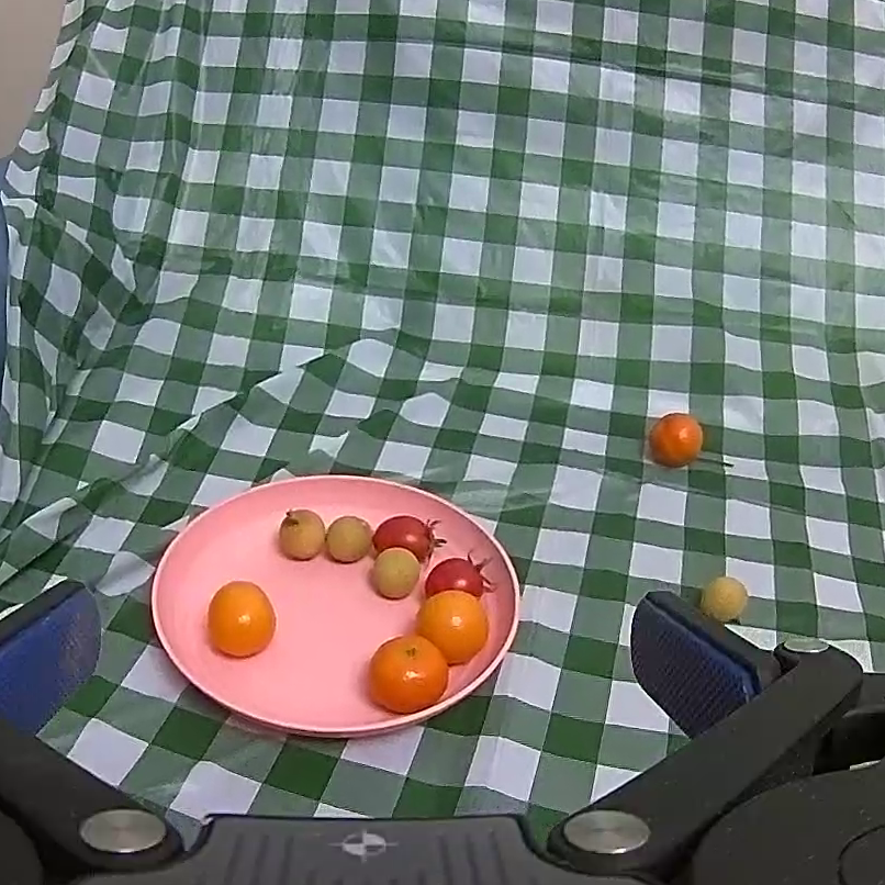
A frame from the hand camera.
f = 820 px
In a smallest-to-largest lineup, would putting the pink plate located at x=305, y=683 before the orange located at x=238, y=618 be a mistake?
Yes

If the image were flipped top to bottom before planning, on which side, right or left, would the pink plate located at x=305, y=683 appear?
Left

